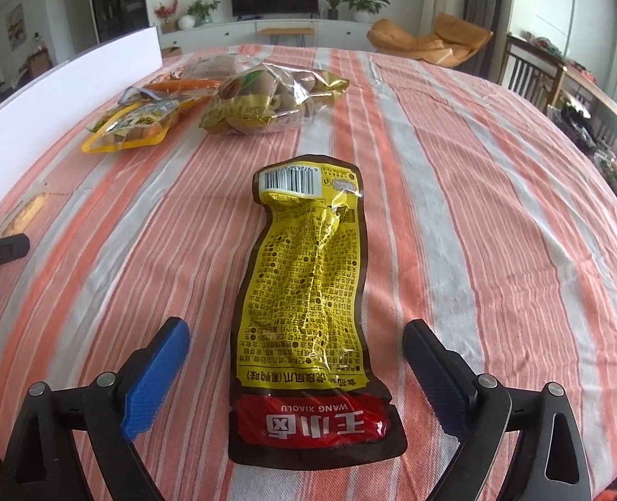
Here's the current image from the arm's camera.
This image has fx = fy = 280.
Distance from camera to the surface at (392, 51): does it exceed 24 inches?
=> Yes.
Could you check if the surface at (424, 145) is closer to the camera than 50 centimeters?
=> Yes.
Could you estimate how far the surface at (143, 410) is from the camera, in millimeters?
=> 63 millimeters.
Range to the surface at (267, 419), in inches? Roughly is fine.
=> 3 inches.
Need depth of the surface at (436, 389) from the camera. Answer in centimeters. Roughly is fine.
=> 8 centimeters.
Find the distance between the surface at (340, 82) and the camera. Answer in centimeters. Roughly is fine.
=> 22 centimeters.
